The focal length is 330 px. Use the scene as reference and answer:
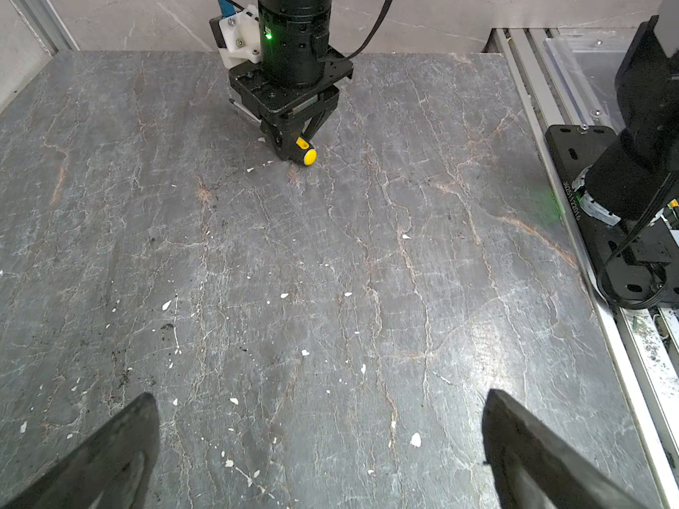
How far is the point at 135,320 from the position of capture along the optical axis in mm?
285

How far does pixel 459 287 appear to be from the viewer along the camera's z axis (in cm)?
29.8

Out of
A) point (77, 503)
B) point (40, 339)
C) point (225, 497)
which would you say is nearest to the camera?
point (77, 503)

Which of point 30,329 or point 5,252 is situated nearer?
point 30,329

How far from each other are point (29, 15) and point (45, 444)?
62.6 centimetres

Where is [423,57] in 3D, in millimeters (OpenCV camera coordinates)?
(125, -274, 477)

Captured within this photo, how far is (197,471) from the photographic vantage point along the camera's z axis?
0.760 ft

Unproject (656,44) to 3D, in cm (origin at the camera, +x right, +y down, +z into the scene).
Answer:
(20.7, -12.9, 21.8)

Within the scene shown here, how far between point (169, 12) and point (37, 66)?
0.798 feet

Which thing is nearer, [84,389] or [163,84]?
[84,389]

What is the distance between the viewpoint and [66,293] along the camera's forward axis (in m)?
0.299

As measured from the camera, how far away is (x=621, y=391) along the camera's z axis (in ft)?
0.845

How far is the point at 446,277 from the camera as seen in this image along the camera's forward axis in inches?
11.90

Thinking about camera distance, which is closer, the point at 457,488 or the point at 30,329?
the point at 457,488

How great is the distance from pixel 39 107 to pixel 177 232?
352 millimetres

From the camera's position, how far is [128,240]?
0.327m

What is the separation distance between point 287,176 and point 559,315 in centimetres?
28.7

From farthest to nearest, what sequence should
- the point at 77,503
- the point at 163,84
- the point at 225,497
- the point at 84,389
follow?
the point at 163,84, the point at 84,389, the point at 225,497, the point at 77,503

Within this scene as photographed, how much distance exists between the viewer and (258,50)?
0.894ft

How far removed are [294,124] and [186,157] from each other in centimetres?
17.7

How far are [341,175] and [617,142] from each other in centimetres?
24.8

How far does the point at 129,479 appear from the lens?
0.083 m

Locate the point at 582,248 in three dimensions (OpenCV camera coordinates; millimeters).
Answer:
(224, -7, 315)
